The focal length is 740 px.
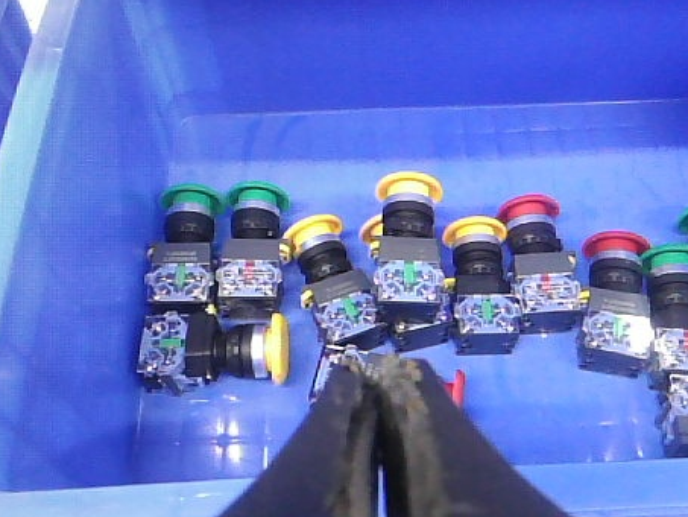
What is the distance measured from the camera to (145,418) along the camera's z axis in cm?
40.3

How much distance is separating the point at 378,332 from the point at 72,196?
17.0 cm

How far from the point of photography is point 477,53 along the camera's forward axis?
0.475 metres

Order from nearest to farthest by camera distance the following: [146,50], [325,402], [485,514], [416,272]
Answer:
[485,514]
[325,402]
[416,272]
[146,50]

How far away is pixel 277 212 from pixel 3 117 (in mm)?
152

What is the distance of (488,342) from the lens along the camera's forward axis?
406 mm

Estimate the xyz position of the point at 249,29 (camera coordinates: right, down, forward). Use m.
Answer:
(-0.057, -0.139, 0.455)

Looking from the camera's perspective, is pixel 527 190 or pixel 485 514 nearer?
pixel 485 514

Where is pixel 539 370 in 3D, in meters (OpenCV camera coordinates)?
(0.109, 0.062, 0.413)

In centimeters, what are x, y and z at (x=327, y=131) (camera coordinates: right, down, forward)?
(-1.1, -8.7, 50.8)

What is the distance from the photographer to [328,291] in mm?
411

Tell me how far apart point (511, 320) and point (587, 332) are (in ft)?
0.133

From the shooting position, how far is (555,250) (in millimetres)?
426

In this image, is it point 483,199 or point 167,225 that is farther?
point 483,199

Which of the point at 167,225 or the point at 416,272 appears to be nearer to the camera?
the point at 416,272

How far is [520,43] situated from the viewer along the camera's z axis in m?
0.468

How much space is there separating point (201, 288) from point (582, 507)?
0.249 meters

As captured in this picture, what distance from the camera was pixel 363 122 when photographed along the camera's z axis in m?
0.511

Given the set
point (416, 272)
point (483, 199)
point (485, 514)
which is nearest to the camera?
point (485, 514)

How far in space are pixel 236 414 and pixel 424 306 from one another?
11.7 cm

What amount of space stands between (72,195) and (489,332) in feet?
0.716

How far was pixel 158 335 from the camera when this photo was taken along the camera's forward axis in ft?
1.312

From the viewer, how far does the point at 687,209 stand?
433 millimetres
